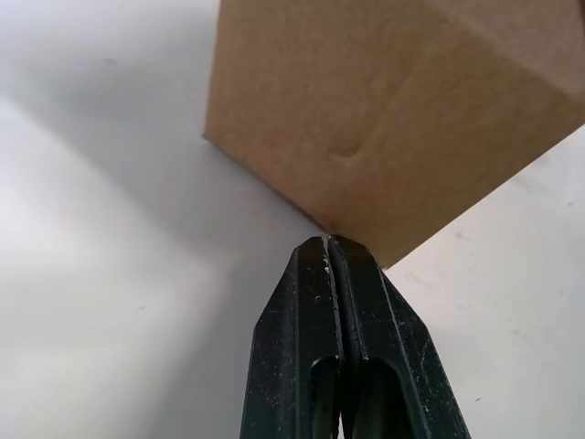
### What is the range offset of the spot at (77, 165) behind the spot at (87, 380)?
Approximately 2.2 centimeters

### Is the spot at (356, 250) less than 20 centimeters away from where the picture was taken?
Yes

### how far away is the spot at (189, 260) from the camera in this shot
Approximately 9.0 centimeters

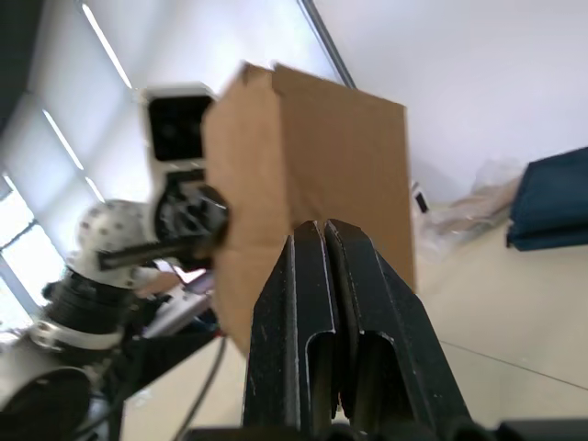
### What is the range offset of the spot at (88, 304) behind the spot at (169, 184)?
Approximately 5.8 centimeters

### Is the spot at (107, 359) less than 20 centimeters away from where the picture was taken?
No

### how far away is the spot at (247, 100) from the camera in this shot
Approximately 12.3 centimeters

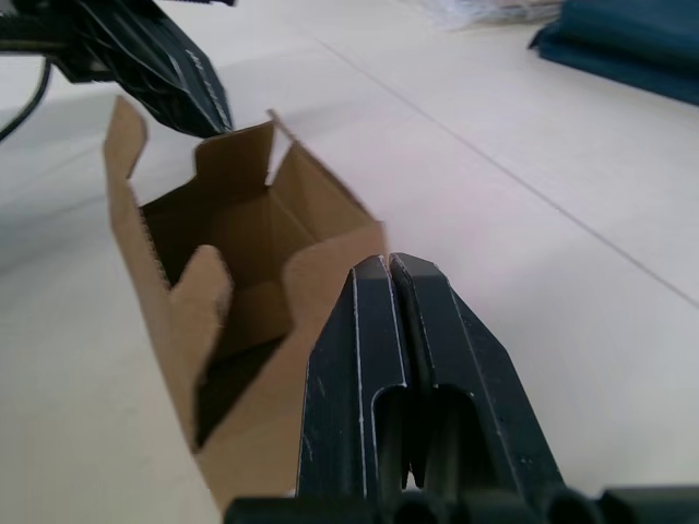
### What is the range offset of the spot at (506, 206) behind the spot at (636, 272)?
Approximately 4.3 centimeters

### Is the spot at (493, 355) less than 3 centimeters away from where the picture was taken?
No

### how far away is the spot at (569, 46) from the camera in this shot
Approximately 43.0 centimeters

